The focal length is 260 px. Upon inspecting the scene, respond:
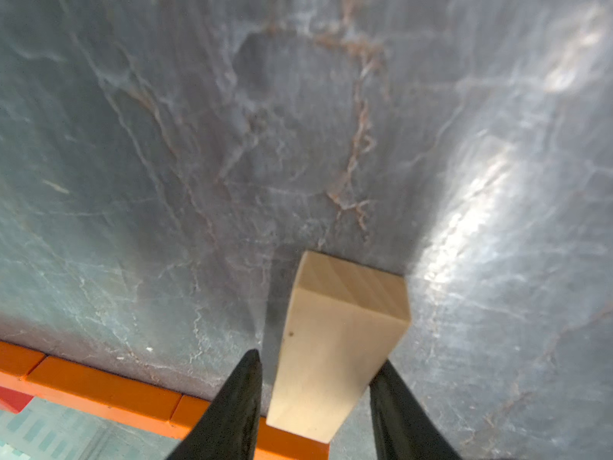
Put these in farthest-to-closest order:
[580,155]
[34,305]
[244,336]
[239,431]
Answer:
[34,305] > [244,336] > [239,431] > [580,155]

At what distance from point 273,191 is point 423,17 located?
45mm

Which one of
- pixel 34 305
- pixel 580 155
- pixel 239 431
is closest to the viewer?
pixel 580 155

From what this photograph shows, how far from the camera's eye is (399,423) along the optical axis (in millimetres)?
64

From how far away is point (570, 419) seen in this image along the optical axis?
98 millimetres

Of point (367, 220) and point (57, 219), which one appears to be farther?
point (57, 219)

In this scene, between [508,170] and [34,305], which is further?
[34,305]

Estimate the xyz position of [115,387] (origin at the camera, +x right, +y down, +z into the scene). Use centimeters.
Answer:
(-11.5, 8.9, 16.3)

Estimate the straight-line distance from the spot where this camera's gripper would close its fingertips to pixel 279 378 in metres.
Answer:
0.015

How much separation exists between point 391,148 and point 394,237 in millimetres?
22

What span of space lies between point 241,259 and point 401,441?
0.204ft

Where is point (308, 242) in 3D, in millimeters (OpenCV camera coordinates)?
(1, 3, 74)

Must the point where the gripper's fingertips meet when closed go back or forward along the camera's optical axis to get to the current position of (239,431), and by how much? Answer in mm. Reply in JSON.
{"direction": "back", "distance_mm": 23}

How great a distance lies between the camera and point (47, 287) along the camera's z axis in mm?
122

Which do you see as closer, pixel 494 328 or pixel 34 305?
pixel 494 328

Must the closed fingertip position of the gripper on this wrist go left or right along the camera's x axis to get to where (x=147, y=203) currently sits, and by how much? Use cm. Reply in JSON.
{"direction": "left", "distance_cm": 5.2}

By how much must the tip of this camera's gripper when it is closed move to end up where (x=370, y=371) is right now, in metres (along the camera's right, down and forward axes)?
(0.016, -0.007, -0.015)

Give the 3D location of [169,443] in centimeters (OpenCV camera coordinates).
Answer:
(-13.1, 19.2, 25.9)

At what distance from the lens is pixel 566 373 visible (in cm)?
8.4

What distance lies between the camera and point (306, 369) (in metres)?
0.088

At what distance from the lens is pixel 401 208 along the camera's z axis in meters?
0.062

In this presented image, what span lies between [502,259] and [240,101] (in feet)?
0.237

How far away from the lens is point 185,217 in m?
0.078

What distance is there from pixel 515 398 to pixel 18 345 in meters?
0.276

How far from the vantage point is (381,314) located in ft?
0.217

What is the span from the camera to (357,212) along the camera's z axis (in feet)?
0.213

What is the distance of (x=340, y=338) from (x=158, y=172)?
6.6 cm
